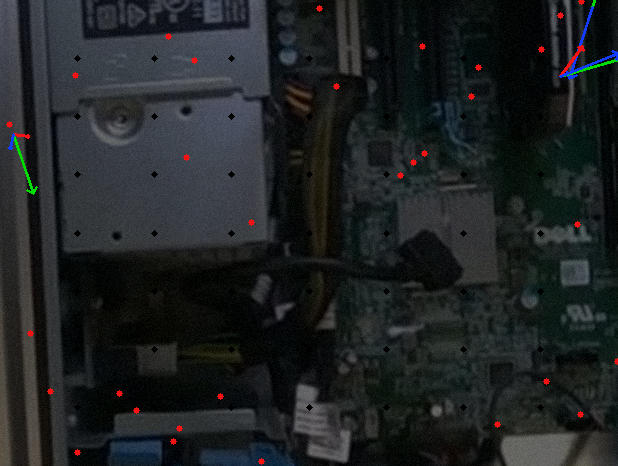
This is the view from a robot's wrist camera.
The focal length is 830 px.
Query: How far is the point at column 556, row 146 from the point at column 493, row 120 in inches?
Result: About 1.2 inches.
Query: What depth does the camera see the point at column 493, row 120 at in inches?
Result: 16.3 inches.
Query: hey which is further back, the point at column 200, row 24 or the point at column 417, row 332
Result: The point at column 417, row 332, by depth.
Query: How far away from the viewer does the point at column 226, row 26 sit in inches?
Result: It's 10.1 inches away.
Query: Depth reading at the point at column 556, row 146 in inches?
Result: Estimated at 16.2 inches.
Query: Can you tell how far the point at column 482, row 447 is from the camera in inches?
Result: Somewhere near 16.2 inches.
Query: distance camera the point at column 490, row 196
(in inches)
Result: That's 15.7 inches.
